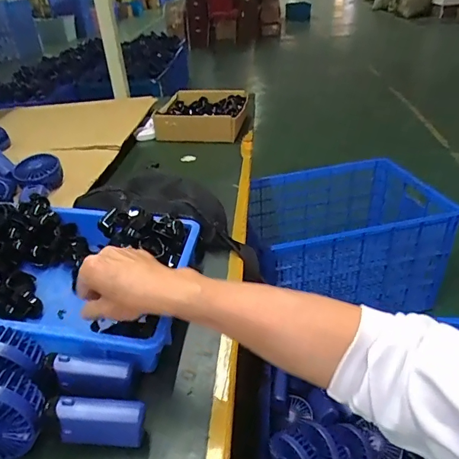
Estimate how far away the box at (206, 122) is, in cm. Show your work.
Endpoints: (152, 115), (247, 115)
Real size: about 24.7 cm
Size in the image = 247 - 152 = 95 px
Focal length: about 420 px
Depth = focal length * real size / size in the image = 420 * 24.7 / 95 = 109.2 cm
